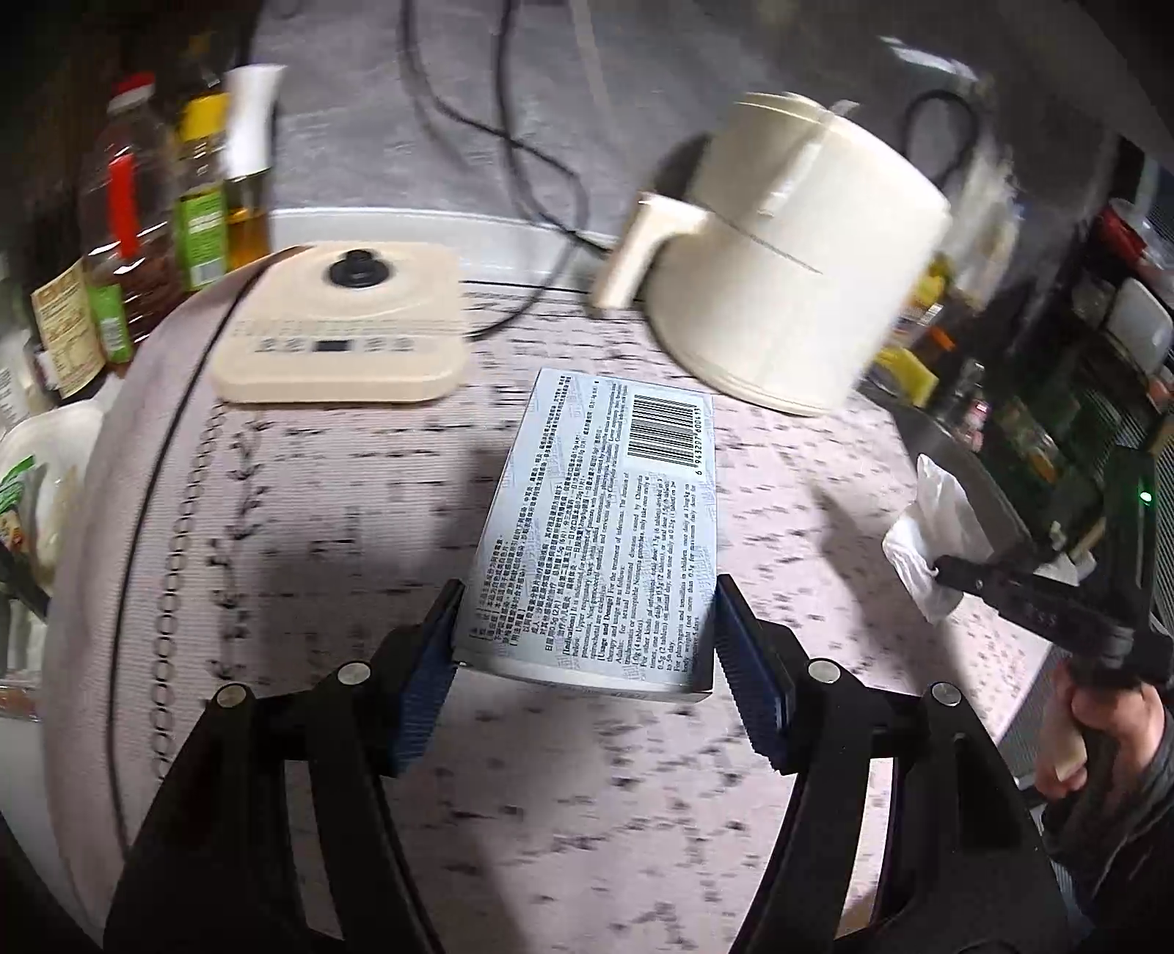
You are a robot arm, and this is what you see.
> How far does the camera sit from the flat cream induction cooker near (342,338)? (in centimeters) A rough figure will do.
24 cm
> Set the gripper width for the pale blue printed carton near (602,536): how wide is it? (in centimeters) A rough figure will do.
6 cm
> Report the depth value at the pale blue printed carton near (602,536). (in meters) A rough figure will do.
0.12 m
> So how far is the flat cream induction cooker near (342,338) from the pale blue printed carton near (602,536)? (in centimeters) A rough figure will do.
22 cm
